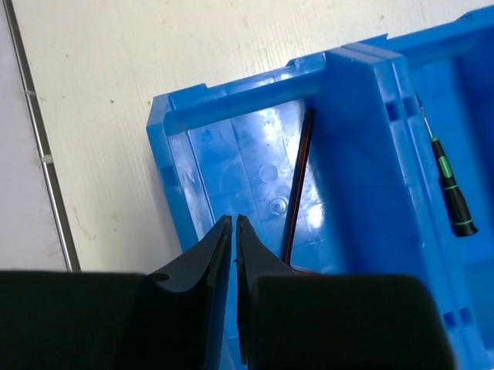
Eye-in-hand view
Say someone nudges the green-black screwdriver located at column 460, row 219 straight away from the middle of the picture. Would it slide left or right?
Right.

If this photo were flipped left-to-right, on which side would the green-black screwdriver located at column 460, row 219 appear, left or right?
Left.

